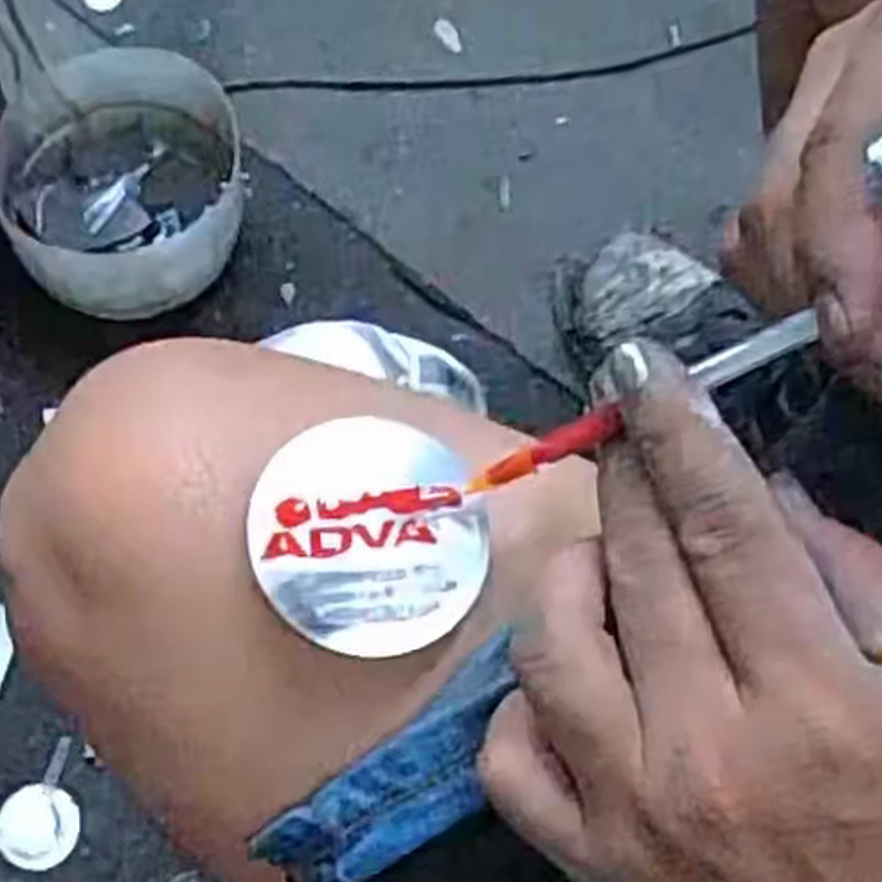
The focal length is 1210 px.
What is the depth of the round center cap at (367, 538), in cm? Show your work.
Endpoints: (245, 538), (489, 538)
Real size ~ 5.9 cm
Apparent size = 489 - 245 = 244 px
Distance from the camera = focal length * real size / apparent size = 1210 * 5.9 / 244 = 29.3 cm
